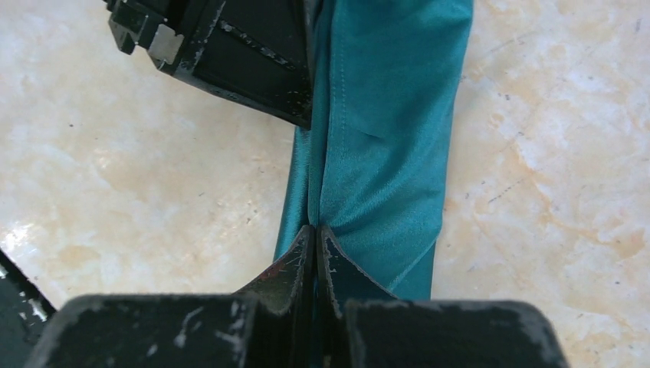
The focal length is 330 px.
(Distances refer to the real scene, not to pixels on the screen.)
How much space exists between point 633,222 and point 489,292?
9.4 cm

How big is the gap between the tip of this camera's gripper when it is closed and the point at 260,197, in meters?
0.05

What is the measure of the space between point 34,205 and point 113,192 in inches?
1.82

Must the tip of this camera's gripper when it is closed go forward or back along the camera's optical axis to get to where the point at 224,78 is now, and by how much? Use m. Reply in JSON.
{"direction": "back", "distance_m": 0.021}

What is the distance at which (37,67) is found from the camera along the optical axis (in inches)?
7.29

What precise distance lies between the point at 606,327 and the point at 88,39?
0.34m

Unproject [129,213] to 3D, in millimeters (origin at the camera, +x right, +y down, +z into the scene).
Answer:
(-112, 16, 189)

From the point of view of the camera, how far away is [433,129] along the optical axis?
7.18 inches

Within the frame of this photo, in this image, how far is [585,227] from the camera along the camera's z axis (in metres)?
0.19

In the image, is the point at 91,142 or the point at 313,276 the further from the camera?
the point at 91,142

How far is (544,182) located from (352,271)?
0.16 m

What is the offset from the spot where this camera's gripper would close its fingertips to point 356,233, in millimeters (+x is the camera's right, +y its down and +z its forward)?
(21, 5, 32)

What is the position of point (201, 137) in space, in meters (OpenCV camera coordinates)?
(-0.070, -0.028, 0.187)

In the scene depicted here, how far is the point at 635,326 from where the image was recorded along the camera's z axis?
0.19 metres

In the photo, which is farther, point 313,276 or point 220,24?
point 220,24

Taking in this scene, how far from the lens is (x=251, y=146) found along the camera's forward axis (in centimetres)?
18.8

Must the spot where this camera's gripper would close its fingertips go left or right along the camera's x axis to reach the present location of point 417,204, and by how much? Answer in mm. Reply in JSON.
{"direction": "right", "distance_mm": 55}

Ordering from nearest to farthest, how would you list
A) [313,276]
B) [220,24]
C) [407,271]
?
[313,276], [220,24], [407,271]

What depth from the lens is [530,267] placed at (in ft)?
0.63

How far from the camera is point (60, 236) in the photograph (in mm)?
189

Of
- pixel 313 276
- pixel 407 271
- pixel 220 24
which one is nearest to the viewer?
pixel 313 276

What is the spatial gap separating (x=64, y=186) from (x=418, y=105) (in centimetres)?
20.6

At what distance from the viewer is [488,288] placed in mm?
192

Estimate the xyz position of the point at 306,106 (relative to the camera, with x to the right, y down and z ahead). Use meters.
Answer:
(-0.009, -0.039, 0.163)

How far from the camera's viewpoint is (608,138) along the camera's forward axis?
0.19 metres

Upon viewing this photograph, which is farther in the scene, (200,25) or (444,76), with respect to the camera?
(444,76)

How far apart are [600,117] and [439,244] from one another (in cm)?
11.9
